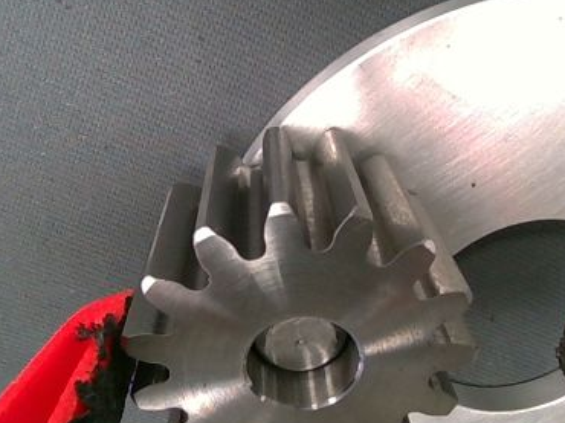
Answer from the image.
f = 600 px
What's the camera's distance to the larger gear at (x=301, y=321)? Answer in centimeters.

approx. 8.8 cm

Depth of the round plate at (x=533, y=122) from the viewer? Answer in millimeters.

approx. 103 mm

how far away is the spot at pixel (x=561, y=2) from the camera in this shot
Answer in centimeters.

approx. 9.3 cm

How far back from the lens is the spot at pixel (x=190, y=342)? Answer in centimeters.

approx. 8.2 cm

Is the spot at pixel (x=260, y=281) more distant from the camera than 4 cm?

yes

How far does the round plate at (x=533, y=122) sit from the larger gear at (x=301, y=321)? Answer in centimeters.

approx. 5.4 cm

